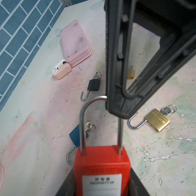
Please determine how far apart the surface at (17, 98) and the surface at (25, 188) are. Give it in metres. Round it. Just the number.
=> 0.30
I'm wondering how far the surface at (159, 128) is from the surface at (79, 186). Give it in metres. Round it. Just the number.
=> 0.17
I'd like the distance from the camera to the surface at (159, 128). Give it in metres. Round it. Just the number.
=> 0.19
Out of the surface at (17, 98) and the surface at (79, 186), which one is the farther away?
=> surface at (17, 98)
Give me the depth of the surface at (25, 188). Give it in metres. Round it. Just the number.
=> 0.25
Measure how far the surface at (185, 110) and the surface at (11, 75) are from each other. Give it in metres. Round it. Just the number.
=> 0.62
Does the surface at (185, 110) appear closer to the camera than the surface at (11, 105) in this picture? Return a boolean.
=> true
